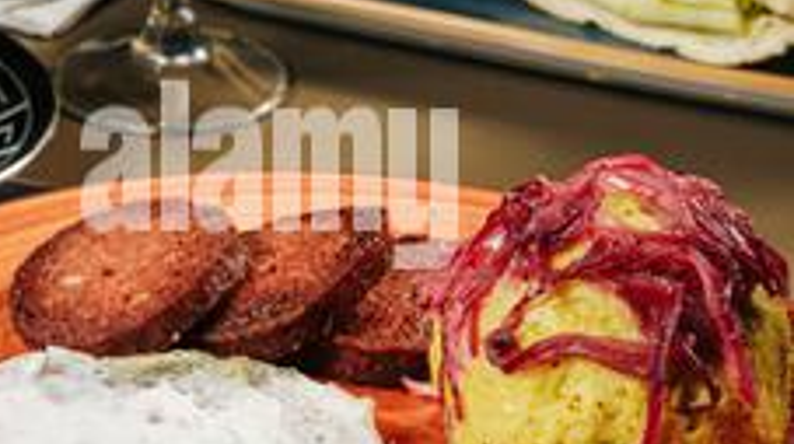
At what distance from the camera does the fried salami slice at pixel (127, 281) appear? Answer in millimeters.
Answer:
about 780 mm
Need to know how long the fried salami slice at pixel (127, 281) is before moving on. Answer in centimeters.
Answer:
about 5.2 cm
